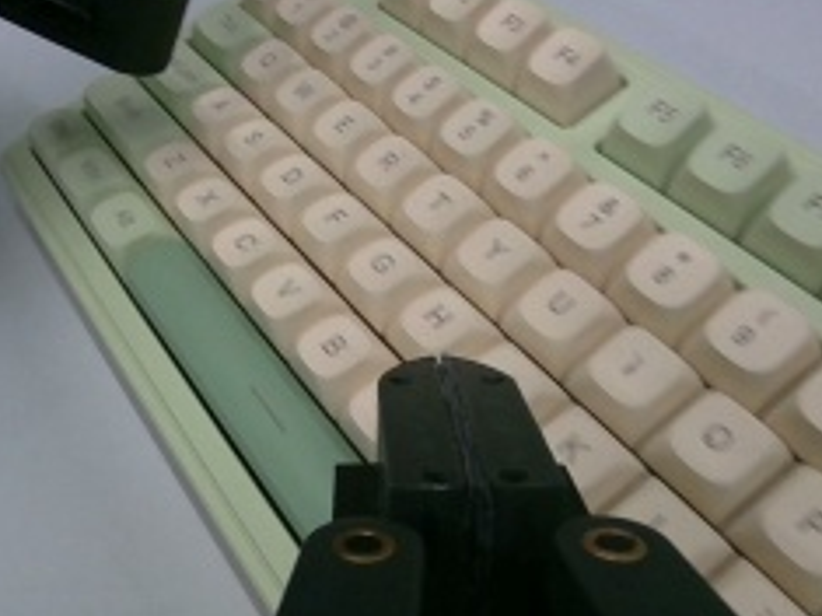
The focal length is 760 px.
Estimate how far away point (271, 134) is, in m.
0.192
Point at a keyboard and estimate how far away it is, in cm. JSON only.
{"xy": [407, 176], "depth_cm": 17.3}
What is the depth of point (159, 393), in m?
0.165
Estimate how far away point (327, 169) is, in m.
0.190
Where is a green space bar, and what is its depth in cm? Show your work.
Location: (278, 428)
Edge pixels: (203, 401), (275, 352)
Size in pixels = √((275 - 203)² + (401 - 352)²) = 87 px
True size ≈ 1.8 cm
Depth = focal length · true size / size in pixels = 760 · 1.8 / 87 = 15.7 cm
